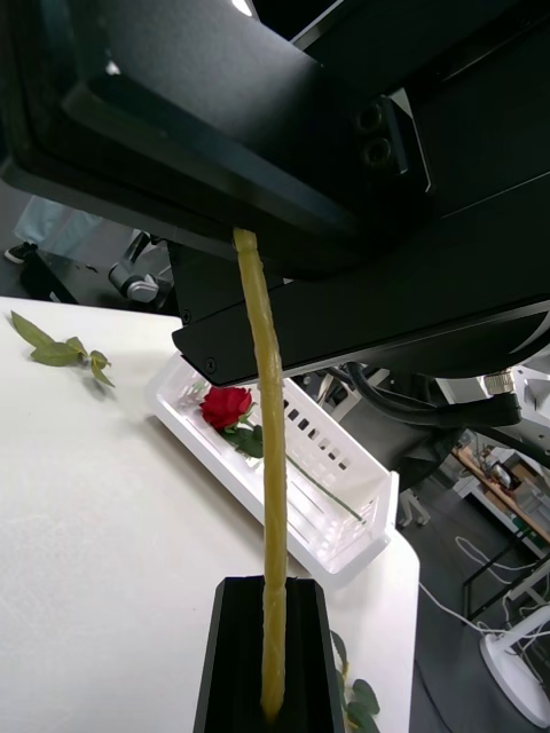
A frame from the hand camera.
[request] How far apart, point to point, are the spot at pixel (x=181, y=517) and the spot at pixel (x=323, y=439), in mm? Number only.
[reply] 354
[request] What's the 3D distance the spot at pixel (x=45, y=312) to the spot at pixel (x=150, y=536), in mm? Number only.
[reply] 383
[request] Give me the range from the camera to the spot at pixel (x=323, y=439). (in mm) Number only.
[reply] 801
